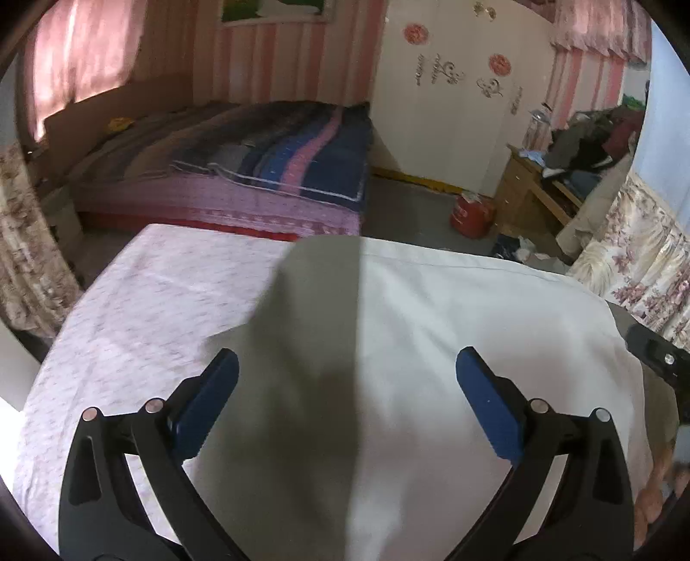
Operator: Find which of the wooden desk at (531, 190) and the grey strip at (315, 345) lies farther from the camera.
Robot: the wooden desk
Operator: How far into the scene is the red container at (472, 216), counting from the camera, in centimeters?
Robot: 169.2 cm
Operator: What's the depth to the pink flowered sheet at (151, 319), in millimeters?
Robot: 208 mm
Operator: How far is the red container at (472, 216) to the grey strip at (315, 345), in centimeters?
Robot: 183.5 cm
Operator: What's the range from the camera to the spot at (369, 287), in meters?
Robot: 0.212 m
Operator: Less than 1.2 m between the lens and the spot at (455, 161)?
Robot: no
